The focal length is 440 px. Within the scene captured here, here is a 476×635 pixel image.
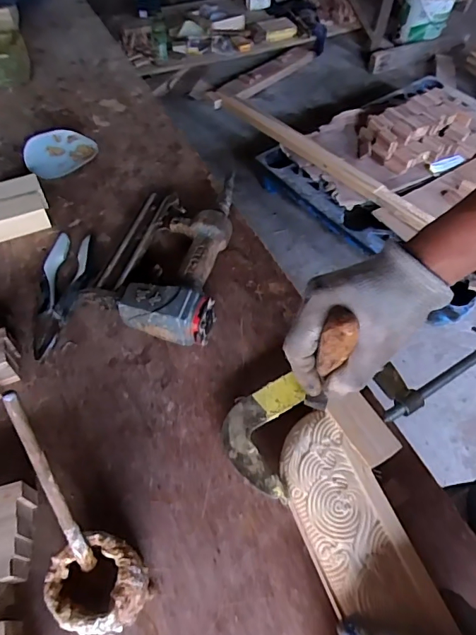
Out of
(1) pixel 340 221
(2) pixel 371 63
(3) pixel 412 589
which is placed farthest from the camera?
(2) pixel 371 63

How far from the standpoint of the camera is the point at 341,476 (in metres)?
0.41

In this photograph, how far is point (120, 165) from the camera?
0.71 metres

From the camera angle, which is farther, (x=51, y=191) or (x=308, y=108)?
(x=308, y=108)

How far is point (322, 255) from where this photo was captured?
1.59 metres

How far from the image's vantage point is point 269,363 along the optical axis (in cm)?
53.3

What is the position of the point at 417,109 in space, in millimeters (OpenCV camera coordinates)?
(743, -860, 1818)

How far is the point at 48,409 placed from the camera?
0.48m

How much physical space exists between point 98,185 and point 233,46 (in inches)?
68.57

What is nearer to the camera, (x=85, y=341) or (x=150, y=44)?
(x=85, y=341)

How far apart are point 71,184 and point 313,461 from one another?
0.55 m

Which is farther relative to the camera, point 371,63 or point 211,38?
point 371,63

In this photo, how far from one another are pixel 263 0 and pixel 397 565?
8.936 feet

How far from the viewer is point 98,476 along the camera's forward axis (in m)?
0.45

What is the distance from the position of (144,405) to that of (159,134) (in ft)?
1.61

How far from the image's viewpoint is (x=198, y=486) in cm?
44.9

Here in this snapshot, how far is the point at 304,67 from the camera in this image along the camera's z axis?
7.736 feet

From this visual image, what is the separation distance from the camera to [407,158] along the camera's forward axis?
172.9 cm

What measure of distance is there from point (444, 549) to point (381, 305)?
0.26 m

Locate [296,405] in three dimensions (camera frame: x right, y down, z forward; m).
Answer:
(0.064, 0.095, 0.475)

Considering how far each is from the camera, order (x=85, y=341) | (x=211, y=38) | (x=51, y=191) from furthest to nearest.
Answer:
(x=211, y=38), (x=51, y=191), (x=85, y=341)

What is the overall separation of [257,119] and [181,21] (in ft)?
2.12

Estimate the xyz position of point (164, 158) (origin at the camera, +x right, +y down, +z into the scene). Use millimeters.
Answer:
(-122, -262, 722)
